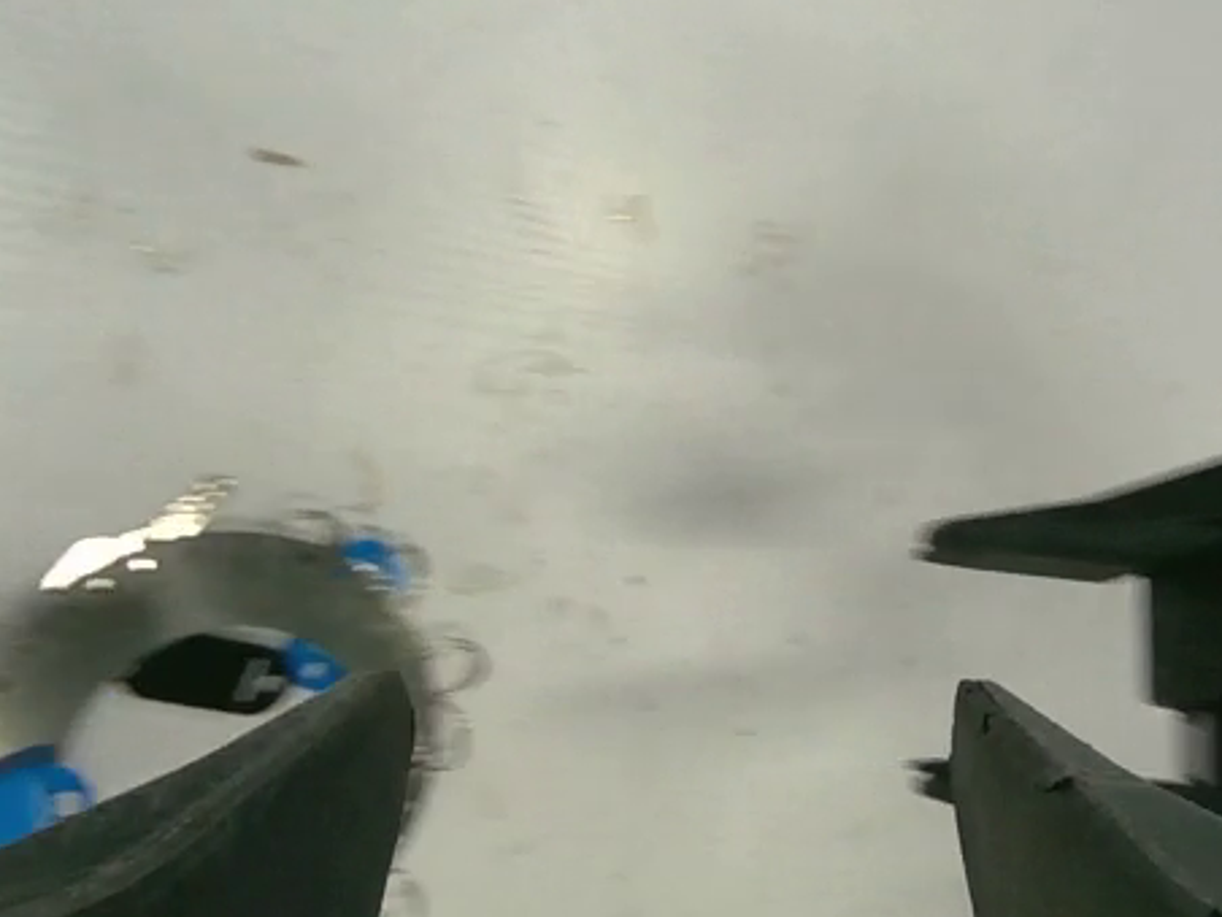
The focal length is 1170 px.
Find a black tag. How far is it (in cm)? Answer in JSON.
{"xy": [212, 672], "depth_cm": 32.8}
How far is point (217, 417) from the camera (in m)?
0.320
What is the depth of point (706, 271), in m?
0.427
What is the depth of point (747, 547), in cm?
46.4
